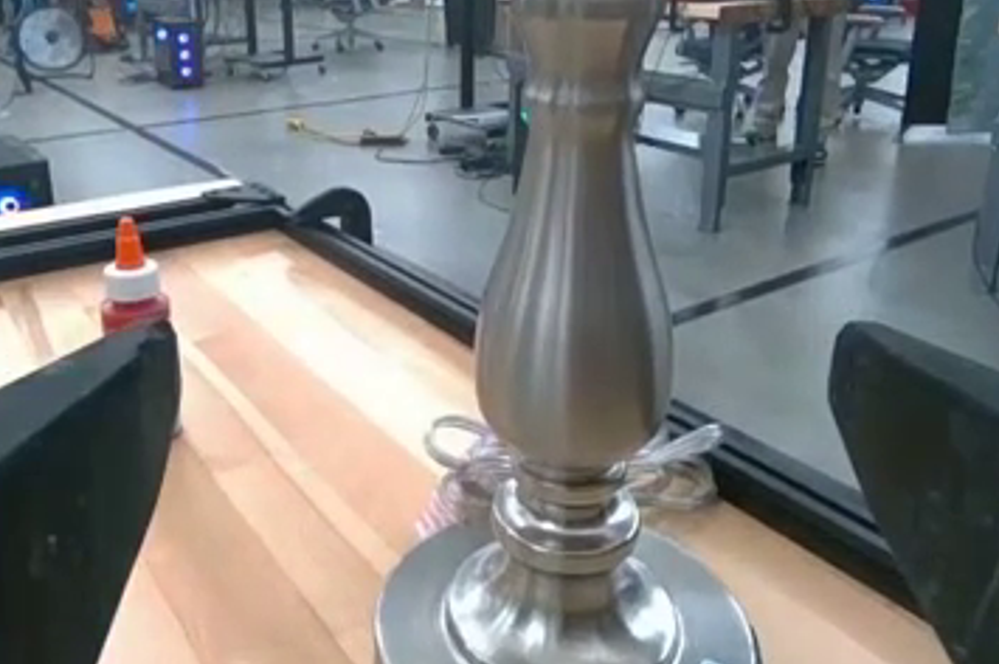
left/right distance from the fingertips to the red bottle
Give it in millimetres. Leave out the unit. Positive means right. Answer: -154
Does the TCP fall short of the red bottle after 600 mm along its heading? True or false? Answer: false
